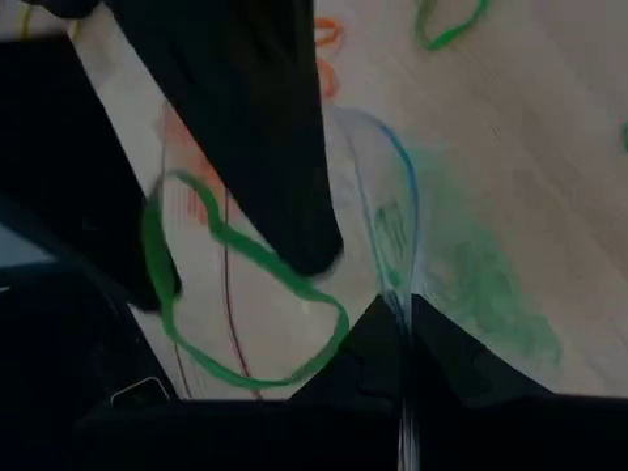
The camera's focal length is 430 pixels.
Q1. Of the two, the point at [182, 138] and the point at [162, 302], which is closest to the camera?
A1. It's the point at [162, 302].

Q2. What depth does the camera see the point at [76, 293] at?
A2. It's roughly 40.7 centimeters from the lens.

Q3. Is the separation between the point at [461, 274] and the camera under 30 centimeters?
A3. yes

